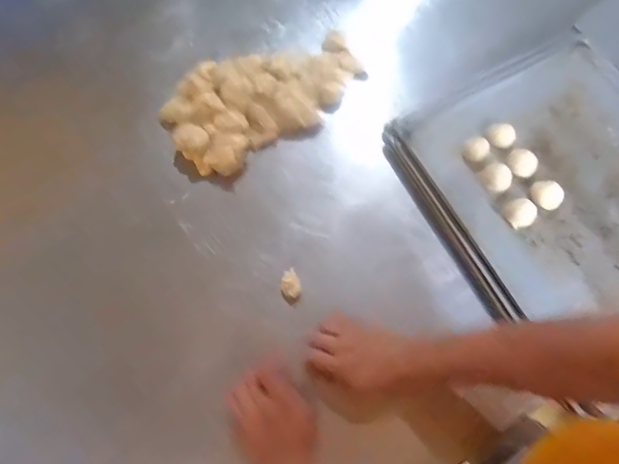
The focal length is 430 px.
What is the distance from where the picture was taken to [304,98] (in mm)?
693

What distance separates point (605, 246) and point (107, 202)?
730 millimetres

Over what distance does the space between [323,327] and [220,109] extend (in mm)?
355

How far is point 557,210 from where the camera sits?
590mm

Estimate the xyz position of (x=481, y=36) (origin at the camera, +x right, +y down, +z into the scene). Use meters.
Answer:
(0.296, -0.336, 0.746)

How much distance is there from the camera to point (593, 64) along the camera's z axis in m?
0.673

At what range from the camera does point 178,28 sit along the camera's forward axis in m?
0.775

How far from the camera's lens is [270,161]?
0.683m

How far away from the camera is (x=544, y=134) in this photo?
2.087ft

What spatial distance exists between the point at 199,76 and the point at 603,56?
0.634m

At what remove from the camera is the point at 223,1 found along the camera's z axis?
796 mm

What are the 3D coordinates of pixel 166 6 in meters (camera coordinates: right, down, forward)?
(-0.266, -0.418, 0.803)

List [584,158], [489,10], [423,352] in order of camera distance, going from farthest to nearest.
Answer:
[489,10]
[584,158]
[423,352]

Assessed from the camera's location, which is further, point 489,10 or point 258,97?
point 489,10

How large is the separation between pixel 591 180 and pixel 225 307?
0.562 meters

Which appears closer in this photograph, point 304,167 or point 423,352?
point 423,352

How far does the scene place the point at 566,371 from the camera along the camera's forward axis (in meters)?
0.433

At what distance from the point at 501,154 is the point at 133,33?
25.52 inches

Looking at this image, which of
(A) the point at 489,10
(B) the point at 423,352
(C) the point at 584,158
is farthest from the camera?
(A) the point at 489,10

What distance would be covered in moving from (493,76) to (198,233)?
1.744 feet

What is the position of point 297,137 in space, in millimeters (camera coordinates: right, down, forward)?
(-19, -148, 683)

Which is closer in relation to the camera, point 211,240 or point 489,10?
point 211,240

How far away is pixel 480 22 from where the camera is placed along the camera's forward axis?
29.42 inches
